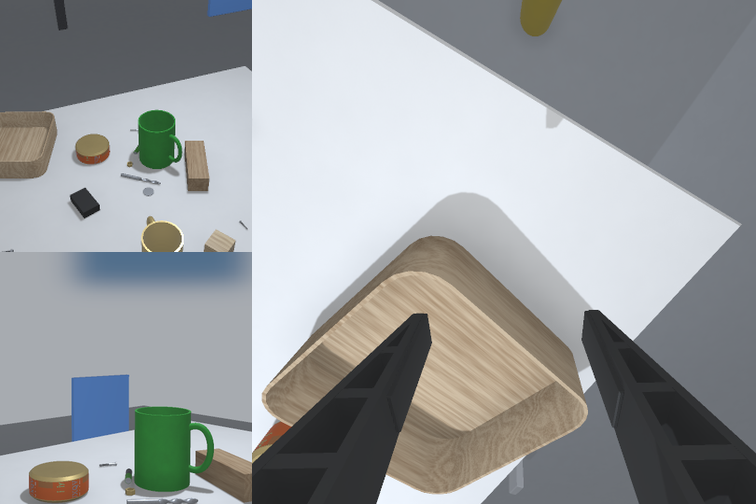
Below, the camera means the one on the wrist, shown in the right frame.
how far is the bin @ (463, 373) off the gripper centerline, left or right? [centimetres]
4.4 centimetres to the left.
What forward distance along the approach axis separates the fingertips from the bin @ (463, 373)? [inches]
~4.6 inches.
